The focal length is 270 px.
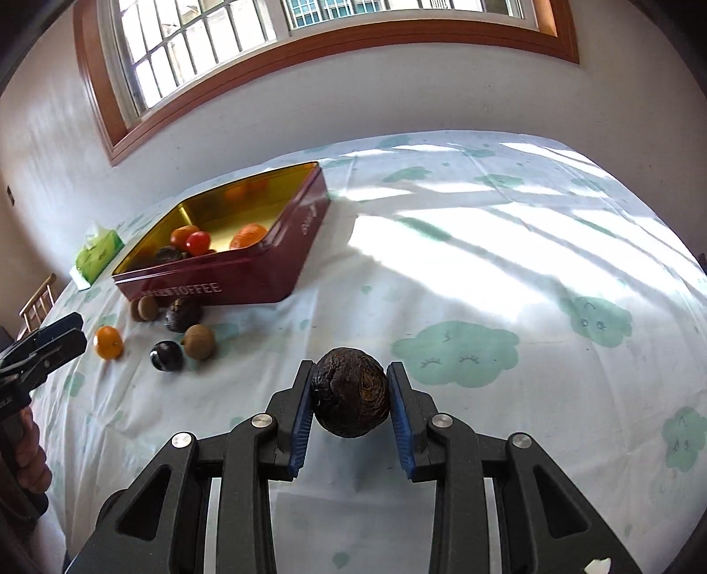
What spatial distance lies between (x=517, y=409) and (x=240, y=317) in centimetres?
19.5

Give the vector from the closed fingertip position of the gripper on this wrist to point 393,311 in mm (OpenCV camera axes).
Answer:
(26, -29, 42)

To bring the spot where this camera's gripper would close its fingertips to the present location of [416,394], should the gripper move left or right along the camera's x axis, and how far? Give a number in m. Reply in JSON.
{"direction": "right", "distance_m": 0.023}

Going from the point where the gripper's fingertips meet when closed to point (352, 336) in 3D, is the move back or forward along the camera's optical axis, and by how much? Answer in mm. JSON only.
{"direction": "forward", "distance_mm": 35}

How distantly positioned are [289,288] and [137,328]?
18.6cm

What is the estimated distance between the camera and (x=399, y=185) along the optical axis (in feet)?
0.994

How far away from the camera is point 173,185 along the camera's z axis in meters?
0.719

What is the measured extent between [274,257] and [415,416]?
5.70 inches

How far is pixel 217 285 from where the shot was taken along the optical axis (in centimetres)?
19.8

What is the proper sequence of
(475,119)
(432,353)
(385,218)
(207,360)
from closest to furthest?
(432,353) → (207,360) → (385,218) → (475,119)

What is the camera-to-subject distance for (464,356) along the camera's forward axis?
0.138m

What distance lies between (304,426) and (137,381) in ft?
0.623

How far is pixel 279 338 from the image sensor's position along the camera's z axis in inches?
6.89

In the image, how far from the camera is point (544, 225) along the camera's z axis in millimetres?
202

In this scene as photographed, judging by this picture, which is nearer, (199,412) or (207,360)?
(199,412)

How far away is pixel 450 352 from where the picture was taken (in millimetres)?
142

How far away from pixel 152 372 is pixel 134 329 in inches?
3.41

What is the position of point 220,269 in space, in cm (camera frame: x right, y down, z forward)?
(-9.8, -2.3, 18.5)

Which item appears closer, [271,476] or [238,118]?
[271,476]

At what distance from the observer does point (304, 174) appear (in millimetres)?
296

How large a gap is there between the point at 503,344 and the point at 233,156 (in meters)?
0.796

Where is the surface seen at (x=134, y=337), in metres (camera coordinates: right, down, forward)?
(-0.225, 0.038, 0.213)

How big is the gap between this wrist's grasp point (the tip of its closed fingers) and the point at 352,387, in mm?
31

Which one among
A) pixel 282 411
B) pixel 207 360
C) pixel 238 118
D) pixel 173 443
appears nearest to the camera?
pixel 173 443

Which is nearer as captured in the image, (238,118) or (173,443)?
(173,443)

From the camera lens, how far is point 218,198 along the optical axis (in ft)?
1.093

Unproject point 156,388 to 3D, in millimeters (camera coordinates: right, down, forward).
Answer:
(-152, 69, 164)
